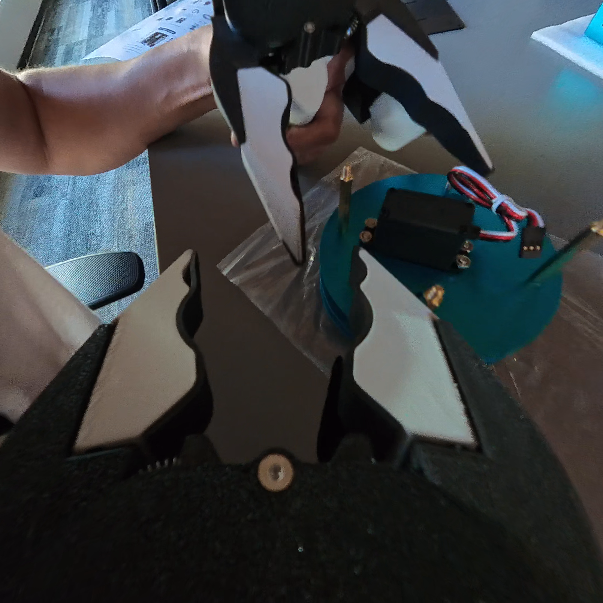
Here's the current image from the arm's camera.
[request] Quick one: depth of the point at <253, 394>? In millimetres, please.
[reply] Looks like 185mm.
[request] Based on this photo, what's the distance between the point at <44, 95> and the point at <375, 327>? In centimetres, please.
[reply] Approximately 39.7cm.
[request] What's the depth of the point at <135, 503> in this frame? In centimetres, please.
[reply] Approximately 4.8cm.
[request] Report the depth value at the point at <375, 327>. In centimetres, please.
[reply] It's 9.0cm away.
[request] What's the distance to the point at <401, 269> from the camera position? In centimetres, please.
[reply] The camera is 16.8cm from the point at <401, 269>.
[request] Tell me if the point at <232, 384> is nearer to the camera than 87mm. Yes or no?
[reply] No
